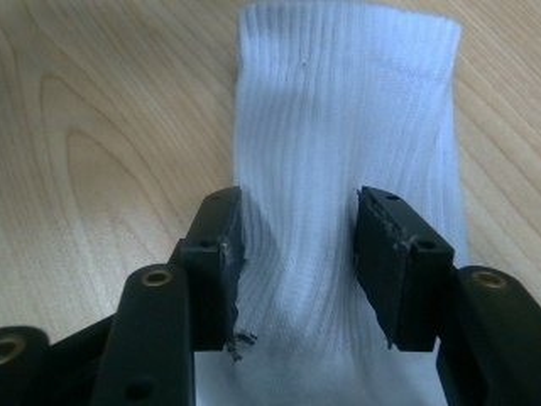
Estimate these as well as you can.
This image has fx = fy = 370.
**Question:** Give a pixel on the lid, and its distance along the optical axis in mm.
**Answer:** No lid in view, so I can't say.

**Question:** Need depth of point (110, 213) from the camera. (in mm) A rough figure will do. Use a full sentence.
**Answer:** From where the picture was taken, point (110, 213) is about 120 mm away.

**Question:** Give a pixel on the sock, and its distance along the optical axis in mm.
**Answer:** (345, 109), 103 mm

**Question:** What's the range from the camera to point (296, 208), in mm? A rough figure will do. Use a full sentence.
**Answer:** From where the picture was taken, point (296, 208) is about 90 mm away.

